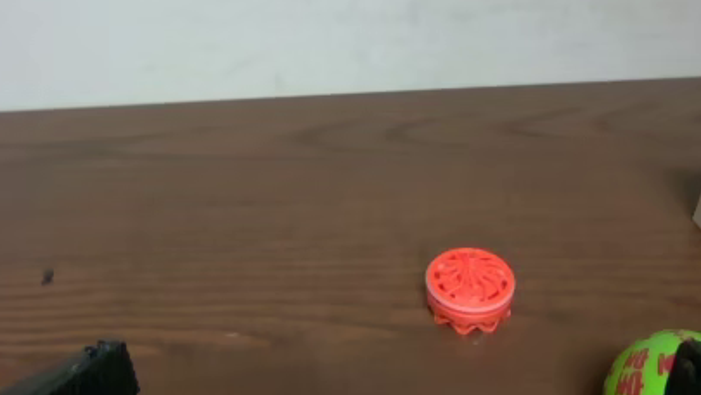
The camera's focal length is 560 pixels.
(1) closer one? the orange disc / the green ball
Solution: the green ball
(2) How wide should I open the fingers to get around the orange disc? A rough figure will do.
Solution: 5 cm
